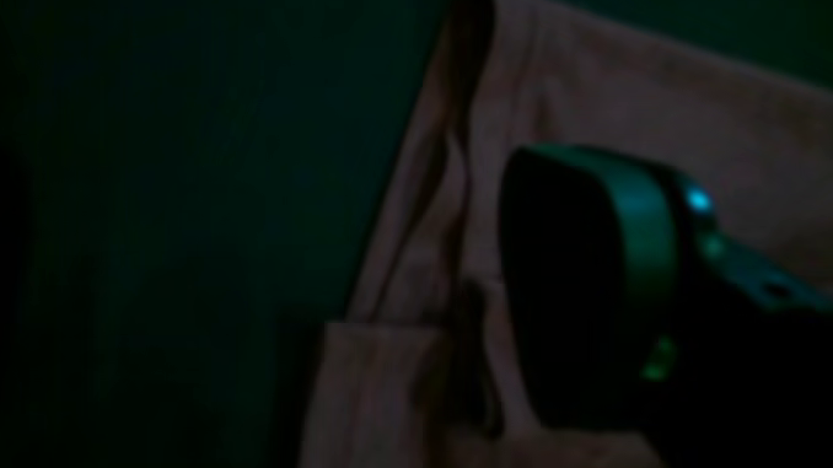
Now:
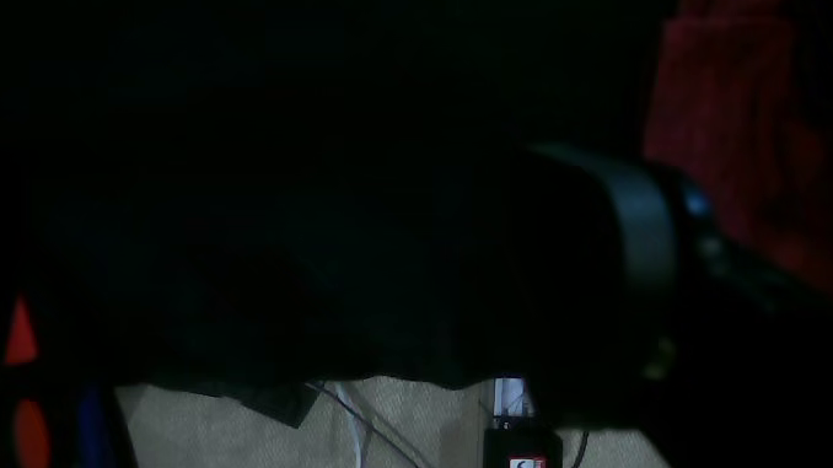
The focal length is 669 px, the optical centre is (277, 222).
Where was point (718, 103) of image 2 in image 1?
[381, 402]
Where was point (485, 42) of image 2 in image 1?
[153, 307]
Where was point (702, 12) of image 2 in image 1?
[377, 307]
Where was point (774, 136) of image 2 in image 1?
[434, 440]
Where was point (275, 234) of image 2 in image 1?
out of view
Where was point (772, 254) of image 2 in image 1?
out of view
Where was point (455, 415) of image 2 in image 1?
out of view
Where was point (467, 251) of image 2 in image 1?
out of view
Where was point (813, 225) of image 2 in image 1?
out of view
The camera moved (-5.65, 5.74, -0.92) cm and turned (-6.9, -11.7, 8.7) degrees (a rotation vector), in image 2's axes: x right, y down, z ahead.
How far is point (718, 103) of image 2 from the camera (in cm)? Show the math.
Same point in image 1: (381, 402)
Lens distortion: small
Corrected for the turn = (381, 402) rotated by (6.9, 11.7, -8.7) degrees = (544, 297)
Shift in y = 297 - 103 = 194 px
Pixels from centre = 297 - 222 = 75 px
Depth = (focal length · move down - pixels from centre · move ahead) / shift = (669 · 5.74 - 75 · (-0.92)) / 194 = (3840.06 - (-69)) / 194 = 3909.06 / 194 = 20.1 cm
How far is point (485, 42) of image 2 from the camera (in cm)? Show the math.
Same point in image 1: (153, 307)
Lens distortion: small
Corrected for the turn = (153, 307) rotated by (6.9, 11.7, -8.7) degrees = (299, 232)
Shift in y = 232 - 42 = 190 px
Pixels from centre = 232 - 222 = 10 px
Depth = (focal length · move down - pixels from centre · move ahead) / shift = (669 · 5.74 - 10 · (-0.92)) / 190 = (3840.06 - (-9.2)) / 190 = 3849.26 / 190 = 20.3 cm
